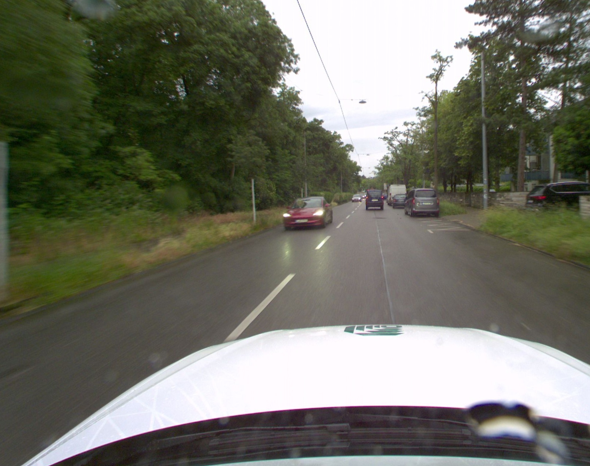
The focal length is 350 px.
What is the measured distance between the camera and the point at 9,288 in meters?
6.48

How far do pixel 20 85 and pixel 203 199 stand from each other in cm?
1984

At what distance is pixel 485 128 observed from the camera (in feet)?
71.8

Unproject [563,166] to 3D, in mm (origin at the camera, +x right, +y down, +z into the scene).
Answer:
(10847, -2570, 12266)

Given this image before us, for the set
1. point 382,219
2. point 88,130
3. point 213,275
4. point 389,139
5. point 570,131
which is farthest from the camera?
point 389,139

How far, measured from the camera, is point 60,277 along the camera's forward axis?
698 cm

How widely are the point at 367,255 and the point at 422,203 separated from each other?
1381 centimetres

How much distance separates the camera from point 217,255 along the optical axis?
10087 millimetres

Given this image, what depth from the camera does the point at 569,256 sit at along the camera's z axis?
674 cm

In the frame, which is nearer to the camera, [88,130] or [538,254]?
[538,254]

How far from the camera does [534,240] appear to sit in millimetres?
8505

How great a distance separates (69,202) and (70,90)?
10.9 meters

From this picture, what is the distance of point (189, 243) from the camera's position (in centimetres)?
1120

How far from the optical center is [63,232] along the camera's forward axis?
13.1 meters

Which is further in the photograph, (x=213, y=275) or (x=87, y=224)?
(x=87, y=224)

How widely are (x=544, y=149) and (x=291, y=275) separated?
72.4ft

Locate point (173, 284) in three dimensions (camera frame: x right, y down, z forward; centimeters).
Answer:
(-206, 87, 705)

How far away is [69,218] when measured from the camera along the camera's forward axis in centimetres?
1461

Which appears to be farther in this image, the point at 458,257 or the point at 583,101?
the point at 583,101

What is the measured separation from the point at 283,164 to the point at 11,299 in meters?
40.7

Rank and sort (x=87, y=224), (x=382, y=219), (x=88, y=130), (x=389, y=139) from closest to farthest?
(x=87, y=224), (x=88, y=130), (x=382, y=219), (x=389, y=139)

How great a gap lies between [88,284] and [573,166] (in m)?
15.3

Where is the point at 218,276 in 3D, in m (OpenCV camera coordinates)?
(-1.35, 0.78, 7.25)
